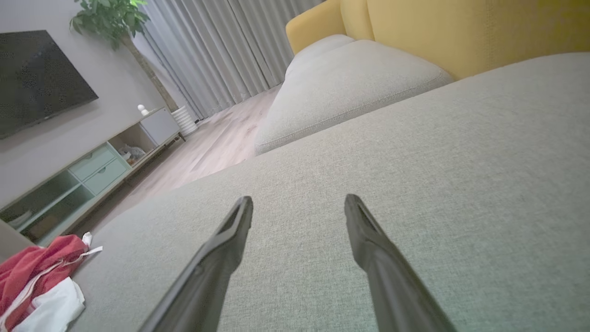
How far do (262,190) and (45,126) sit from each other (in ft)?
8.783

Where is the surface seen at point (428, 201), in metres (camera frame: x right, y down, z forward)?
(0.114, 0.014, 0.194)

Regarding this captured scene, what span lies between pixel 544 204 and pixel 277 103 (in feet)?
2.596

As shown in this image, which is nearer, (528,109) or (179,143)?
(528,109)

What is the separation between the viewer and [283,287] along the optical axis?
190 millimetres

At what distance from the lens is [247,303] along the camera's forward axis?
0.635 feet

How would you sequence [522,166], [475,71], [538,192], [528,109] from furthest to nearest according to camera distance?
1. [475,71]
2. [528,109]
3. [522,166]
4. [538,192]

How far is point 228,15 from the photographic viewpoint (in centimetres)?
302.0

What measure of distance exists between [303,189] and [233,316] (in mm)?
151

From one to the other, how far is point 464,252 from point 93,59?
356.8cm

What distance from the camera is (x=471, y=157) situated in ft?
0.700

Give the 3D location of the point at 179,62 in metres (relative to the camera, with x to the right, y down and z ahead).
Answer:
(-1.748, -1.851, 3.376)

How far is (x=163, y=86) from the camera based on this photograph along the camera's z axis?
3.272 meters

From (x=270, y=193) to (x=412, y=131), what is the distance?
19.8 cm

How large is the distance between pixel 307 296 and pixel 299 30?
282.3 cm

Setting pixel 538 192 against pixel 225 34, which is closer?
pixel 538 192

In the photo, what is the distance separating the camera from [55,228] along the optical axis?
62.92 inches

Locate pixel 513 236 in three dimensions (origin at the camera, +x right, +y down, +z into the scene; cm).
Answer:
(14.7, 3.5, 14.8)

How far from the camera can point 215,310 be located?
0.067m

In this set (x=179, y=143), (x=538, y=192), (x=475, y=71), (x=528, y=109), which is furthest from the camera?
(x=179, y=143)

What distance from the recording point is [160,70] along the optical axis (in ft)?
11.041

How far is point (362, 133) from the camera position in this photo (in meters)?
0.338

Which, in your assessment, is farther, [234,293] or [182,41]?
[182,41]
